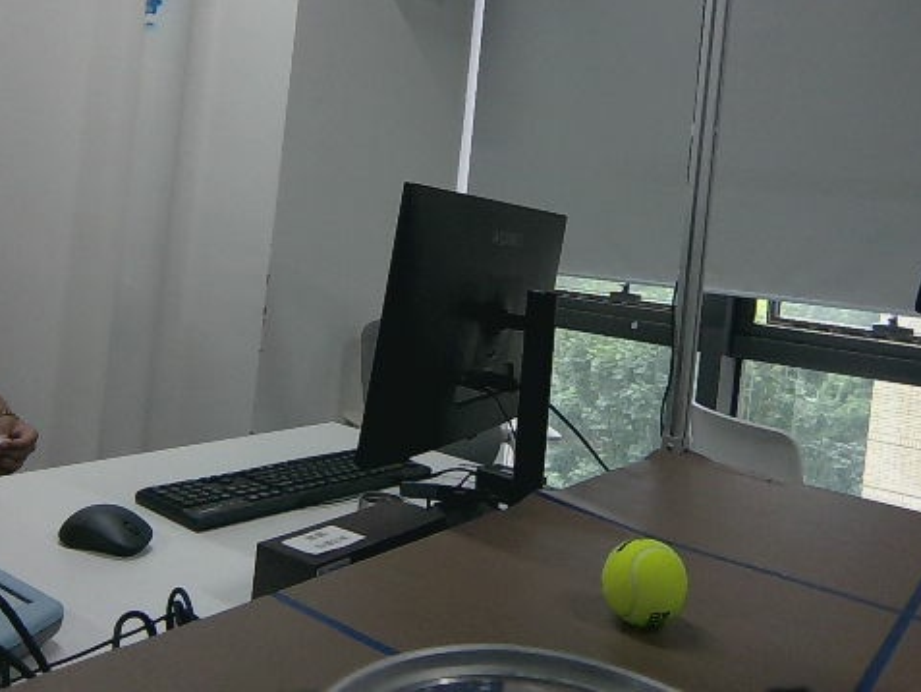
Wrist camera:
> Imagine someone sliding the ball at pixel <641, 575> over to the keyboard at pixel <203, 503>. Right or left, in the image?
left
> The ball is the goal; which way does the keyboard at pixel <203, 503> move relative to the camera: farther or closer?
closer
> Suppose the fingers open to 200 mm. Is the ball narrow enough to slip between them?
Yes.
